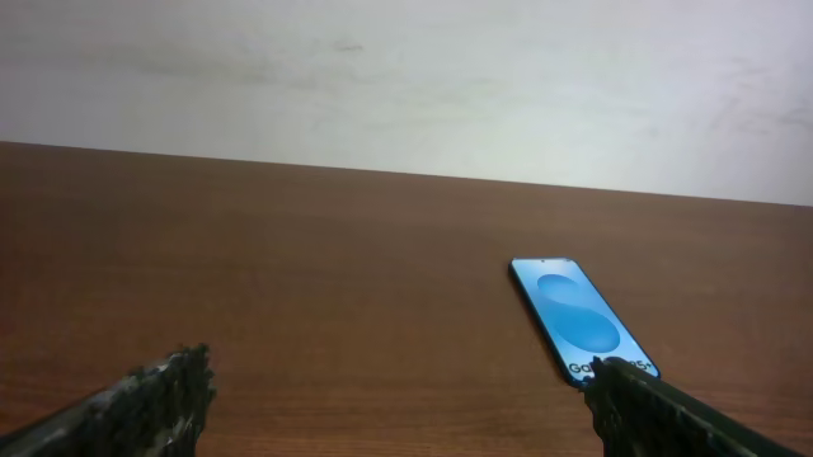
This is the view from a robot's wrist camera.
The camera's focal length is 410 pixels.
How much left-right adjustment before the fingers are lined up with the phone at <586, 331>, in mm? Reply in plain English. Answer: The lateral move that lines the hand up with the phone at <586, 331> is 152 millimetres right.
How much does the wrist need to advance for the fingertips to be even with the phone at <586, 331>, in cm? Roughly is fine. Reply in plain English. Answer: Counting only the direction the gripper points, the phone at <586, 331> is ahead of the jaw tips by 20 centimetres.
